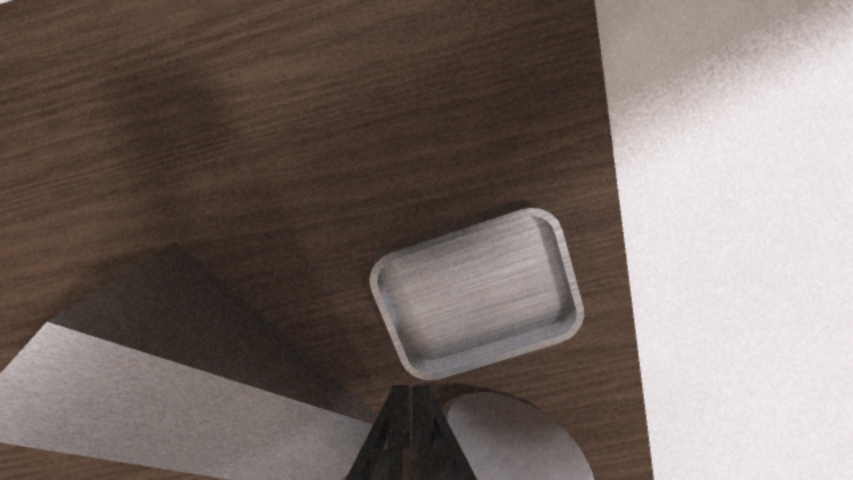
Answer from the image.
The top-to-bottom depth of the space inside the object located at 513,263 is 1.2 centimeters.
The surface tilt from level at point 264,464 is 28°.
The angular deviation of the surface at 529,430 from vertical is 0°.
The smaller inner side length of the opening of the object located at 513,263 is 6.1 centimeters.
